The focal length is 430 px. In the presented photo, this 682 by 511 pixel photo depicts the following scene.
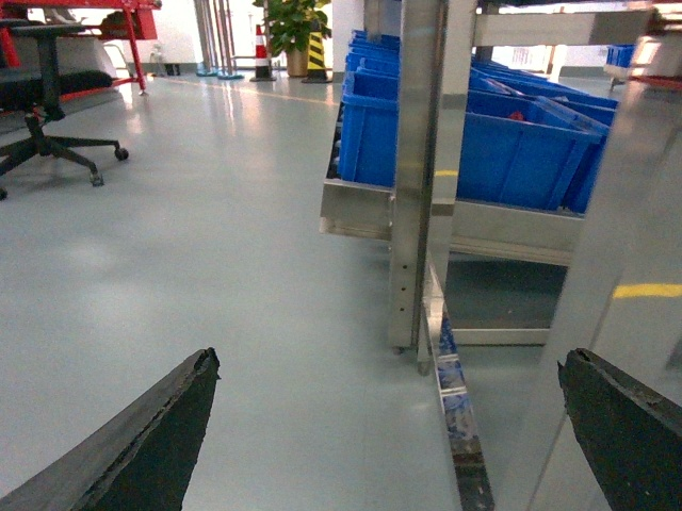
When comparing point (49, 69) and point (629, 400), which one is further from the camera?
point (49, 69)

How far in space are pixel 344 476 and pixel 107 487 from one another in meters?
0.696

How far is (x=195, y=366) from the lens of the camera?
92mm

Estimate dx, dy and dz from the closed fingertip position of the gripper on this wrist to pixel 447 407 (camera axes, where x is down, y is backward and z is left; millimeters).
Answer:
(168, -469, -124)

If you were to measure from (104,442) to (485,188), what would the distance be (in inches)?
33.07

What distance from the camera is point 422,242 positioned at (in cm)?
77.0

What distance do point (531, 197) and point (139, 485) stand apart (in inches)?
34.73

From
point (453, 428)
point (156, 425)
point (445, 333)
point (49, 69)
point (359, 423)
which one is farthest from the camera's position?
point (49, 69)

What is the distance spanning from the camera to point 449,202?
68.0cm

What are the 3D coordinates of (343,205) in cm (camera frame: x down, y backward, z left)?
(-11.1, -80.2, 0.8)

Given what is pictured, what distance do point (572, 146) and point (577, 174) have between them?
9.0cm

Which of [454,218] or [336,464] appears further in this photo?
[454,218]

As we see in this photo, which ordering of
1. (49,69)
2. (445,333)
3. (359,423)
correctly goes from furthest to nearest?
(49,69)
(359,423)
(445,333)

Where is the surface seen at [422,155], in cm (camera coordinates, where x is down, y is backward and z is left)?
(-17.7, -69.1, -12.1)

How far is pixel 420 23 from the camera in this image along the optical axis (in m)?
0.601

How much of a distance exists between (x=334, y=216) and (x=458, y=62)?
0.349 metres

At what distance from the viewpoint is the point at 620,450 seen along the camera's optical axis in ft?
0.267

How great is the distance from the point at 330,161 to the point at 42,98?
1.488 meters

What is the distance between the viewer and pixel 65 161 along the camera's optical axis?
214.9 cm

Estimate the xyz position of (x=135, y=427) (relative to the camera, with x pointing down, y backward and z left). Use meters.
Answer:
(0.029, -0.074, 0.037)

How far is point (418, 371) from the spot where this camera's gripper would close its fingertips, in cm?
81.8

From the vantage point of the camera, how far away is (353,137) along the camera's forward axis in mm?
795

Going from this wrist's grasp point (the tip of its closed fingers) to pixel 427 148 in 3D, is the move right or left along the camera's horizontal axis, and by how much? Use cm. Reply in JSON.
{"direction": "right", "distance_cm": 12.0}

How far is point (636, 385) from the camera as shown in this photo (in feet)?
0.273

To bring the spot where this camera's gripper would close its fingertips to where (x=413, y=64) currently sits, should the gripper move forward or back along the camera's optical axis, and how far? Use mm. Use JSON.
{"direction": "forward", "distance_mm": 525}

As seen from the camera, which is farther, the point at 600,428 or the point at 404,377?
the point at 404,377

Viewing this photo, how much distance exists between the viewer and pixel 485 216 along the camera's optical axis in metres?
0.807
